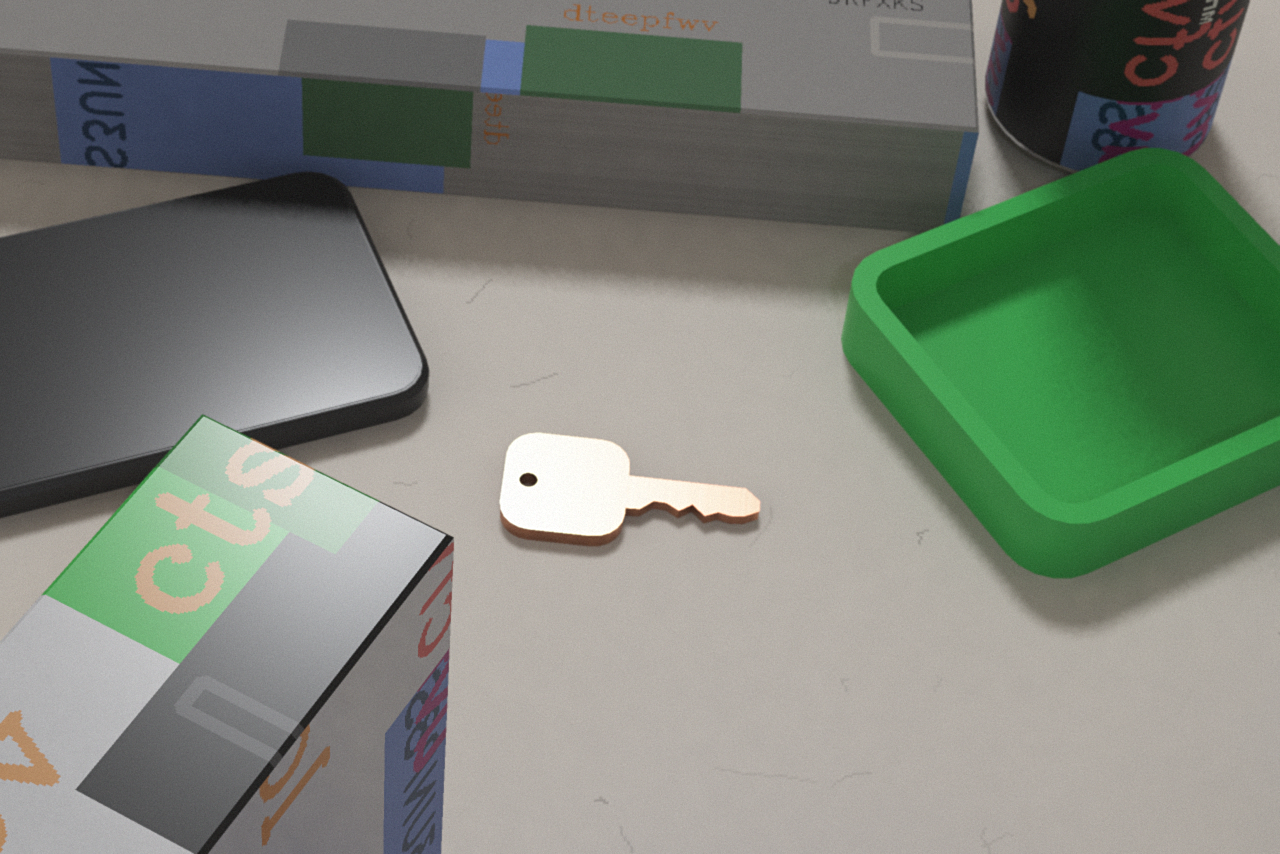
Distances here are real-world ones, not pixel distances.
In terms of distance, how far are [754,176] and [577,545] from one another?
0.101 meters

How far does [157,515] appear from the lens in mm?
370

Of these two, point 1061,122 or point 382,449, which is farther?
point 1061,122

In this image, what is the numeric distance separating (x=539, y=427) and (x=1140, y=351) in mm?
131

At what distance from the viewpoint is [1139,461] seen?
60.2 cm

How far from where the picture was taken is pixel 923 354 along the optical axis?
0.597 meters

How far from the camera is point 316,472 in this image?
0.377 meters

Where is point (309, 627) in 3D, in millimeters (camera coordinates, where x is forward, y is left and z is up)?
(361, 41, -25)

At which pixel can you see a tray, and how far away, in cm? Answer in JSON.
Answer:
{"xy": [1084, 358], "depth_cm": 62.0}

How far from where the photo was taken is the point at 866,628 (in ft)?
1.879

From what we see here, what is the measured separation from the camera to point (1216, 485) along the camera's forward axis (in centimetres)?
58.8

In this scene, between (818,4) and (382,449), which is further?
(818,4)

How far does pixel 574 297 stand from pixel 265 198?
0.070 m

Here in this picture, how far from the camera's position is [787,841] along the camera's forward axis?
0.539 metres

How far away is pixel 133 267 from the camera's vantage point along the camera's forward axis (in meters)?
0.609

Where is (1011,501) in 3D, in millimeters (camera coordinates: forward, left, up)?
(578, -74, -15)

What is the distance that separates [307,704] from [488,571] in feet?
0.728
